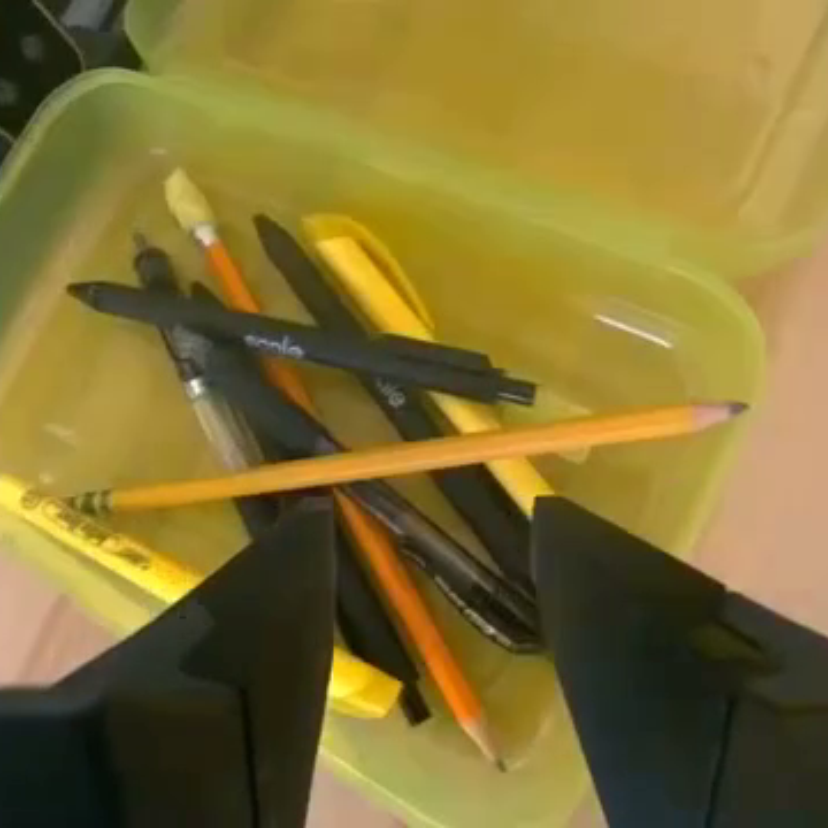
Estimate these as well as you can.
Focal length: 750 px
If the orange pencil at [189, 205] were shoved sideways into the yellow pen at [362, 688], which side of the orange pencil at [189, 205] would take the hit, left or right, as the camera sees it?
Right
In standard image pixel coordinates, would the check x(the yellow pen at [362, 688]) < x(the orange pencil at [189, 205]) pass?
No
